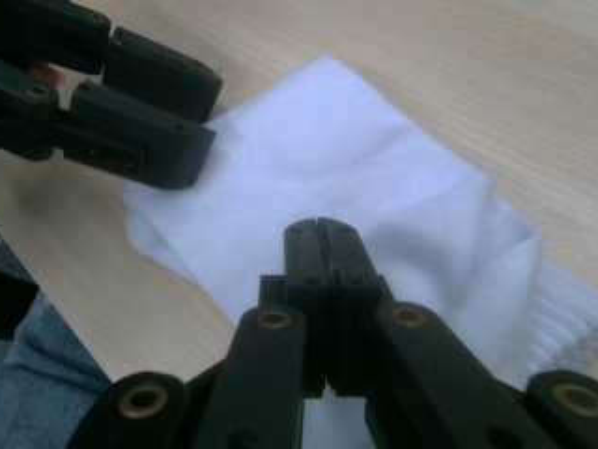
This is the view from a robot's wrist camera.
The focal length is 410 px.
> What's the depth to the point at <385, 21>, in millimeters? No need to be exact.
148 mm
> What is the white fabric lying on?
A light wood-grain tabletop.
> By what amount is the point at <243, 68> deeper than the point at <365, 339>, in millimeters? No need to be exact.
94 mm
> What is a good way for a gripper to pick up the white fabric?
Pinch it gently by an edge or corner and lift slowly so it doesn't bunch up.
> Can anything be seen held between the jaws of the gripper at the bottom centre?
No, its jaws look closed together and no object can be seen between them.
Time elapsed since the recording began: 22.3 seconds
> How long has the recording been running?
The recording has been running for 22.3 seconds.
